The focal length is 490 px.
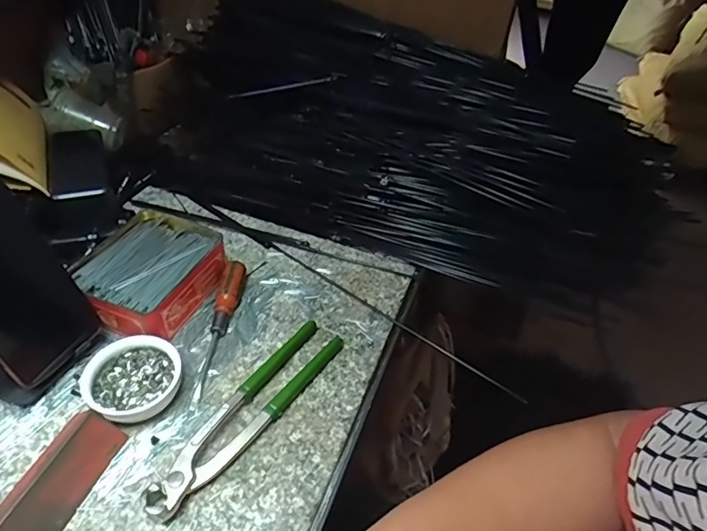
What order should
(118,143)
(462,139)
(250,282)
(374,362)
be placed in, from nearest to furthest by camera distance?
(374,362) < (250,282) < (462,139) < (118,143)

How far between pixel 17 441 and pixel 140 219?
23.1cm

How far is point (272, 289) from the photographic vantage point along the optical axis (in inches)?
19.98

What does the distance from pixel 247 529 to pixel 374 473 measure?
2.071ft

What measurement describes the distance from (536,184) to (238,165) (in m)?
0.357

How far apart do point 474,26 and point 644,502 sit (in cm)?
63.0

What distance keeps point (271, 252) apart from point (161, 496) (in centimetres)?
27.6

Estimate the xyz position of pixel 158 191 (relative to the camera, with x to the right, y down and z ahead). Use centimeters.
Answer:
(-24.7, -9.3, 61.9)

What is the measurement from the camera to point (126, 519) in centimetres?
33.7

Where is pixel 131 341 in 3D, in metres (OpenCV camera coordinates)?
(-0.189, 0.065, 0.416)

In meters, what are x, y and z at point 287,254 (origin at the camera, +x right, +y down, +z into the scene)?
(-0.074, -0.013, 0.550)

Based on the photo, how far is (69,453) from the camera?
0.347m

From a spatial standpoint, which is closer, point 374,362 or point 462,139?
point 374,362

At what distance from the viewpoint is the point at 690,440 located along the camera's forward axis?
28.4cm

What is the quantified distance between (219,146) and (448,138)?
0.292m

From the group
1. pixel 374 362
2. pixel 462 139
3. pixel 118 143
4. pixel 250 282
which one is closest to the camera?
pixel 374 362

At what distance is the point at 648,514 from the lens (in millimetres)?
283

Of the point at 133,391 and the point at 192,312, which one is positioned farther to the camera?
the point at 192,312

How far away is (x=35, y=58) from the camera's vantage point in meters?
0.667

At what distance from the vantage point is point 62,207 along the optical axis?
0.507m

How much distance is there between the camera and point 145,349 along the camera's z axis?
421 mm

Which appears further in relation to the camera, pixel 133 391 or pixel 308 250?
pixel 308 250

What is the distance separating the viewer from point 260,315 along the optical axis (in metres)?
0.480
